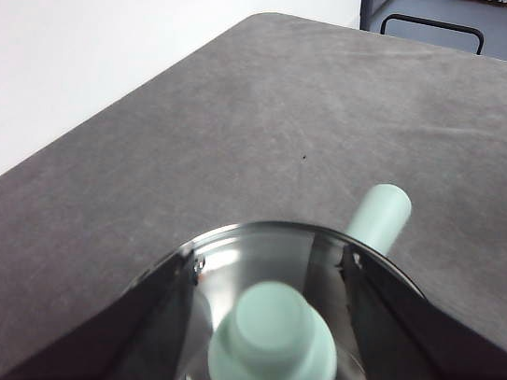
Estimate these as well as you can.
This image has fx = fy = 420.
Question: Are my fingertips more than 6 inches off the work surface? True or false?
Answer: True.

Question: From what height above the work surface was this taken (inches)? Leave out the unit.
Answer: 12.9

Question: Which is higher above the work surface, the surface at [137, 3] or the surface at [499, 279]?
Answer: surface at [137, 3]

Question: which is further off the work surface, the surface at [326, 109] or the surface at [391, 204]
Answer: surface at [391, 204]

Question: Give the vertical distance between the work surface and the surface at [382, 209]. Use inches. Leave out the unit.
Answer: 4.6

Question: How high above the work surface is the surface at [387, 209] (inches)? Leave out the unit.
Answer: 4.6

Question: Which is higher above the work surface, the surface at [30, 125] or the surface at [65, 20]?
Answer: surface at [65, 20]

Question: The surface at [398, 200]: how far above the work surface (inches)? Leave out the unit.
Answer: 4.6

